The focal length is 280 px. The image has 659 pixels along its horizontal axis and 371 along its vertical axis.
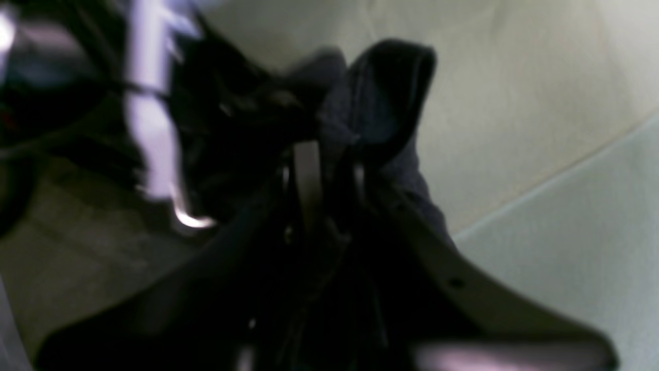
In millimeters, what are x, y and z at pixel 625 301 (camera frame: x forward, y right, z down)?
(213, 228, 89)

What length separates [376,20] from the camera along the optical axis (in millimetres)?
254

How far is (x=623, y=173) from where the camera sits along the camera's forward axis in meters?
0.230

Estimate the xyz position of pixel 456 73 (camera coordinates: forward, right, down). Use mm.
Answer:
(248, 111, -99)

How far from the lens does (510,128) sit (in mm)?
239

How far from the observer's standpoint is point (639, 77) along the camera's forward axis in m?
0.243

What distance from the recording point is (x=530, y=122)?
9.42 inches

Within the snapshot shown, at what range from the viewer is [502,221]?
226 mm

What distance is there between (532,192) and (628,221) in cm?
7.9

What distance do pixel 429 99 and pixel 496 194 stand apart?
0.096 meters

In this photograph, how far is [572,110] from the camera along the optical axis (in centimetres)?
24.0

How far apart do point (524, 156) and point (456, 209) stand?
0.244 ft

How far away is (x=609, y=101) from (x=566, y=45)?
0.062 meters

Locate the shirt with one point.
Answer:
[380,98]

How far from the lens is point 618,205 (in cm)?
22.5
